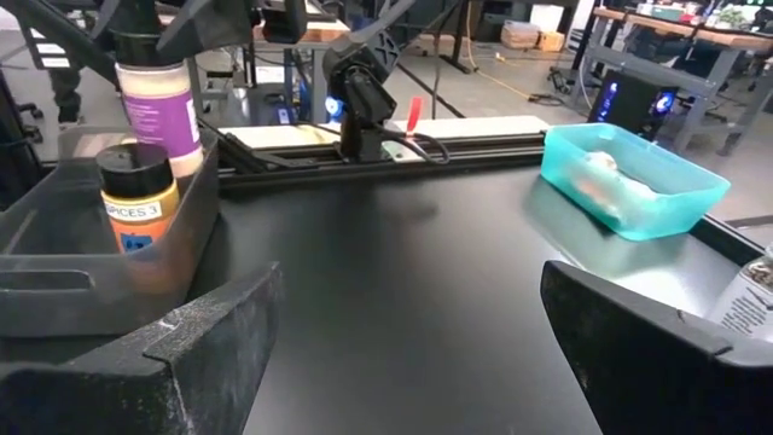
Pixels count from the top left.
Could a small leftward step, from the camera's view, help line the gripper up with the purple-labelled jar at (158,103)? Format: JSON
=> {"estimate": "yes"}
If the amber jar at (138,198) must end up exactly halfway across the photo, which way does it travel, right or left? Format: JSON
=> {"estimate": "right"}
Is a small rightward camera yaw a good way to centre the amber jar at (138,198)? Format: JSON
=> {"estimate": "no"}
